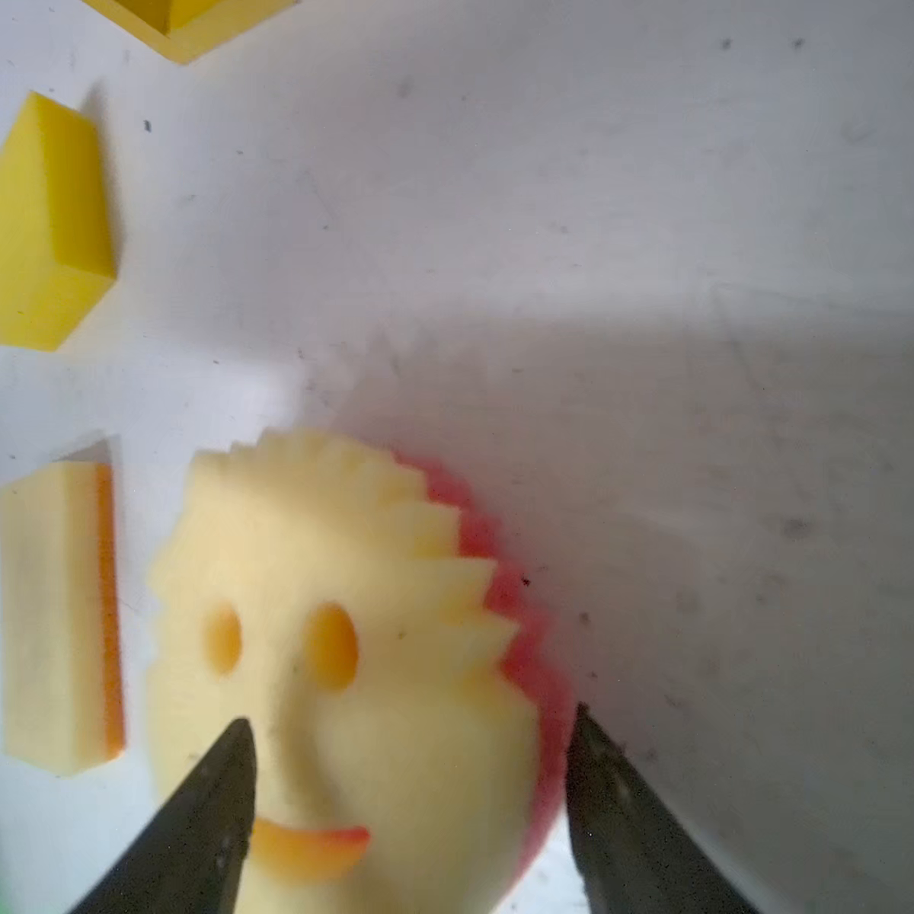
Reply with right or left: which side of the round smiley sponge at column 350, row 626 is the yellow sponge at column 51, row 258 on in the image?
Left
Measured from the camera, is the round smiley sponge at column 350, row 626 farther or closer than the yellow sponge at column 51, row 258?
Closer
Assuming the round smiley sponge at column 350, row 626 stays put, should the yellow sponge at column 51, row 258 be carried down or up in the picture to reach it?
Down
